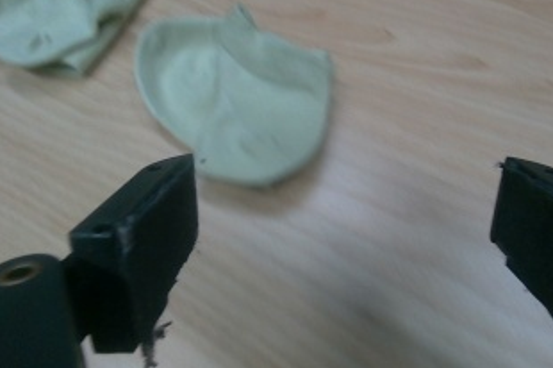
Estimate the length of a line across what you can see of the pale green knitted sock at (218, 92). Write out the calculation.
Physical span ≈ 9.6 cm
Edge pixels: (138, 84), (328, 104)
Apparent span = √((328 − 138)² + (104 − 84)²) = 191 px
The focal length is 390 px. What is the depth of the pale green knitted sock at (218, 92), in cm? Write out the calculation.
Distance from the camera = focal length × physical span ÷ apparent span = 390 × 9.6 ÷ 191 = 19.6 cm
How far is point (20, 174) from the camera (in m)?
0.178
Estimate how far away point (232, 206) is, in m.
0.164
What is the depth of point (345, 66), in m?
0.201
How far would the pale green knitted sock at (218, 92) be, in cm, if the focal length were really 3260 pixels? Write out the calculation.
Distance from the camera = focal length × physical span ÷ apparent span = 3260 × 9.6 ÷ 191 = 163.9 cm
